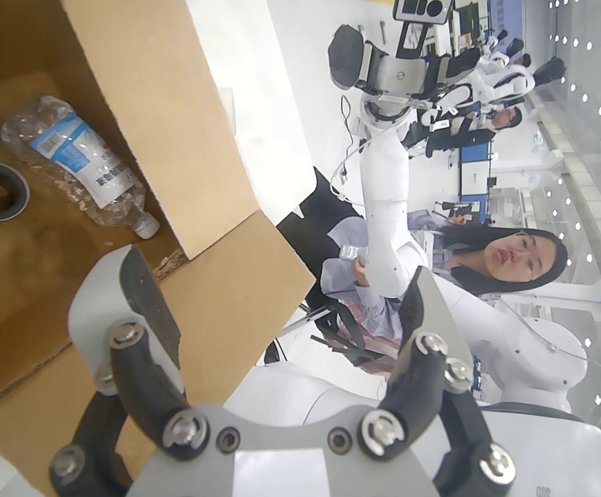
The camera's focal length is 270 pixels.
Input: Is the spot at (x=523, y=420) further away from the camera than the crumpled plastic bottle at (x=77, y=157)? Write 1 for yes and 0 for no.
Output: 1
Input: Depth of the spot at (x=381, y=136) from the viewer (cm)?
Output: 44.2
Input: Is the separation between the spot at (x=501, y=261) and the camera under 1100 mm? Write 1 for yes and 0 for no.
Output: 1
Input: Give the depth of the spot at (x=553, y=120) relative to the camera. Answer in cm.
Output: 567.0
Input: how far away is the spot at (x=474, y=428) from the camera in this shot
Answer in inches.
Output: 2.7
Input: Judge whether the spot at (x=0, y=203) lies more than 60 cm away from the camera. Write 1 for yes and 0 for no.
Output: 0
